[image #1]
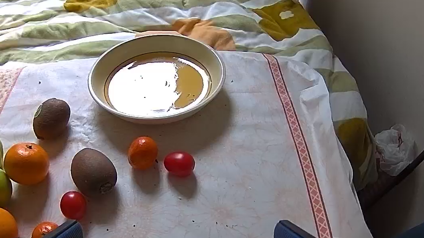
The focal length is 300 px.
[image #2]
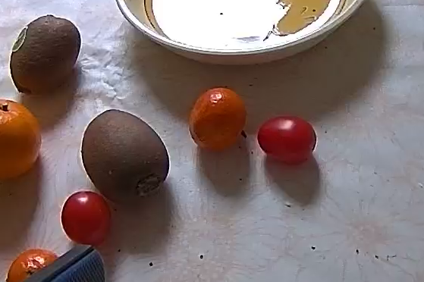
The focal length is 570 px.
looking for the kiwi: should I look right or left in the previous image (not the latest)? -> Left.
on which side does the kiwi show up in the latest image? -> Left.
